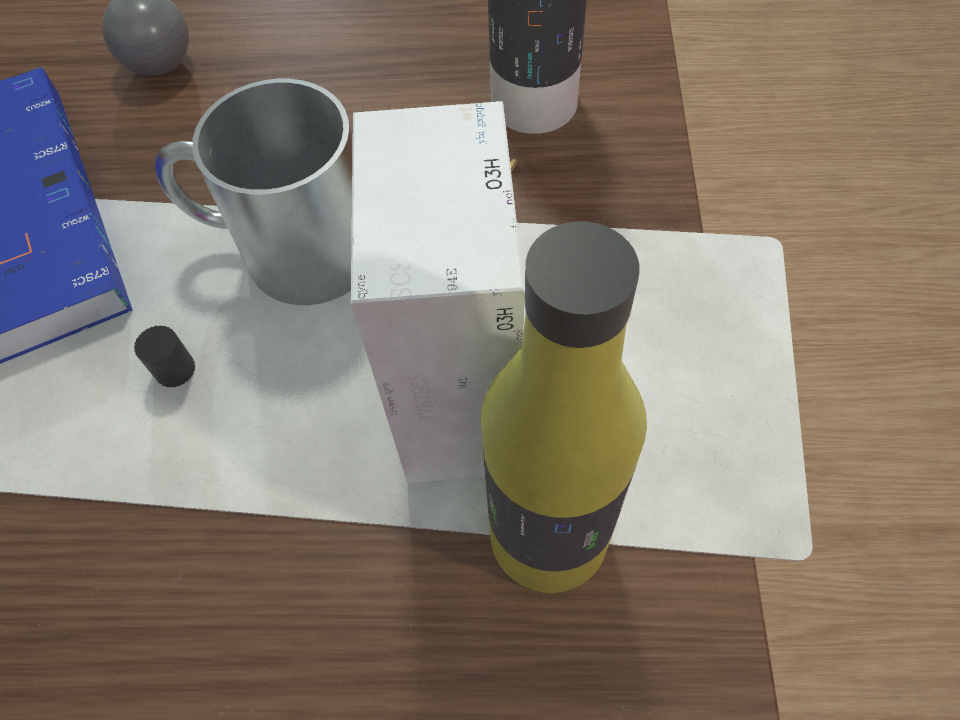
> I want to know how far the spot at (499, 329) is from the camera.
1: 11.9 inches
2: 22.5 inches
1: 11.9 inches
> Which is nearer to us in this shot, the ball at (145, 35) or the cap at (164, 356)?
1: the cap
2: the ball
1: the cap
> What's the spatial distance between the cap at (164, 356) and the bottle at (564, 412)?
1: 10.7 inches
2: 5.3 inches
1: 10.7 inches
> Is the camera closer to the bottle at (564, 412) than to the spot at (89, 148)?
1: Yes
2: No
1: Yes
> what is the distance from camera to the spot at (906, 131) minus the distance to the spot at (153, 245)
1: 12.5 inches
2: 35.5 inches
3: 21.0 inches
2: 35.5 inches
